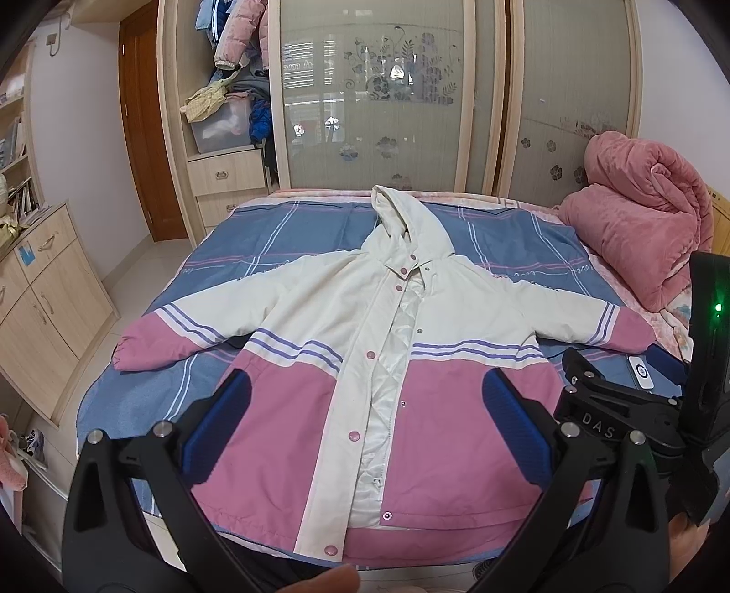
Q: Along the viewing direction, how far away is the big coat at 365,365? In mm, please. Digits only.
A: 447
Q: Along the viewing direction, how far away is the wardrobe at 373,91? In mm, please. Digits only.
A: 895
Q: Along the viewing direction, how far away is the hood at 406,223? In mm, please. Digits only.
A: 736
